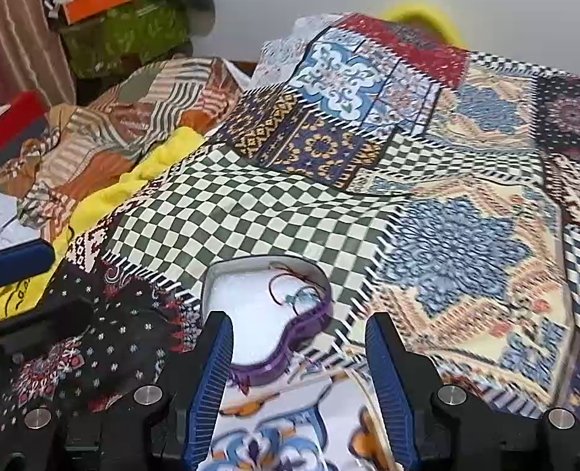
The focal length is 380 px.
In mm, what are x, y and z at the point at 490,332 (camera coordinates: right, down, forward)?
(137, 66, 227)

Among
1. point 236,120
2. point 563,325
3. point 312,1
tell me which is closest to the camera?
point 563,325

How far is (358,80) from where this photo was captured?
518 mm

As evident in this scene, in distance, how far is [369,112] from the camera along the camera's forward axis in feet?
1.65

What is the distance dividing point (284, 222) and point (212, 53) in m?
1.58

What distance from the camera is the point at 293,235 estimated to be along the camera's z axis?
0.34 meters

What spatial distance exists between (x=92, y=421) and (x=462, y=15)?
4.610ft

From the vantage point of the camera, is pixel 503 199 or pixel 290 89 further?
pixel 290 89

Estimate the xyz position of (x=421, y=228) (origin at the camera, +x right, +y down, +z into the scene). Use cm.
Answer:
(11.5, -0.6, 31.8)

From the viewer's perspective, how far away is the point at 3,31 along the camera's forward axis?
3.711 ft

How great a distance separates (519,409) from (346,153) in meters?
0.36

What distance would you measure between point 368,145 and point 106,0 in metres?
1.27

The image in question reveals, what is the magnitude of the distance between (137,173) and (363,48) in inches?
15.51

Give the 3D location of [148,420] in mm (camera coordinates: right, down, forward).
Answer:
(-30, 39, 70)

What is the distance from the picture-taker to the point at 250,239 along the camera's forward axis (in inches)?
13.59

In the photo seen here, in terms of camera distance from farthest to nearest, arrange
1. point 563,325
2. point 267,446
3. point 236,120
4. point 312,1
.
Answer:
point 312,1 → point 236,120 → point 563,325 → point 267,446

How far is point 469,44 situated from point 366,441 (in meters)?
1.34

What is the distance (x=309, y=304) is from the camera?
10.75 inches

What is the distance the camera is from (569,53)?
91.6 cm

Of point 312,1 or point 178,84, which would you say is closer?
point 178,84

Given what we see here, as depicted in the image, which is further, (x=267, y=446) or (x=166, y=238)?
(x=166, y=238)

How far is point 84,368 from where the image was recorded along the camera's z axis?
0.26 metres

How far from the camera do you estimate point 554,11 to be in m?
0.85
